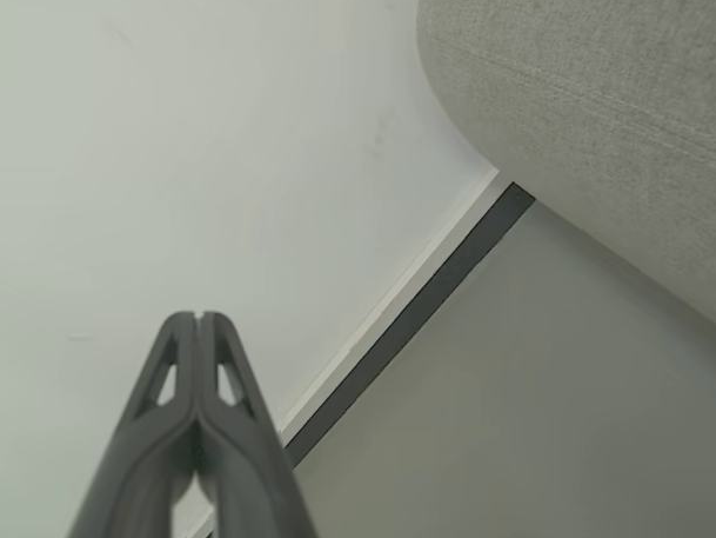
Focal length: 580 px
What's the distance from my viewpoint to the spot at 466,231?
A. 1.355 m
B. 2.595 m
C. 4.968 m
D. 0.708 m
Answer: D
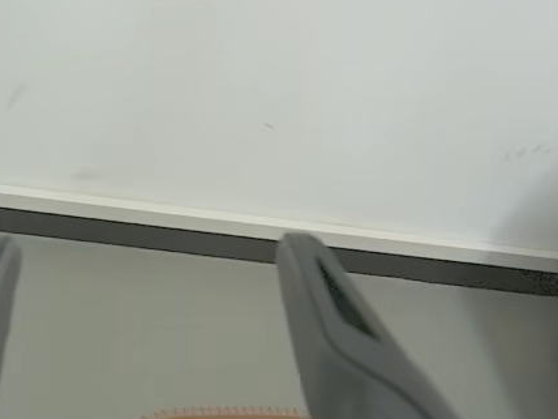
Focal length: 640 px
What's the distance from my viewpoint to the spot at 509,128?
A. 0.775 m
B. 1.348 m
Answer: A
